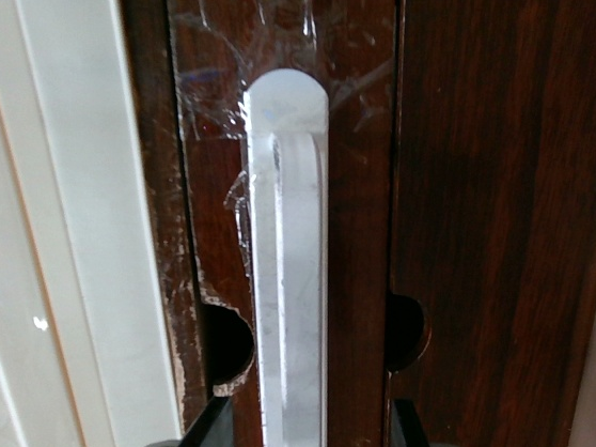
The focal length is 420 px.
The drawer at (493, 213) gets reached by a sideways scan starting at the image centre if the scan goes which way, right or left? right
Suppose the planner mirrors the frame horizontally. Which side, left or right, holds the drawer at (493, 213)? left
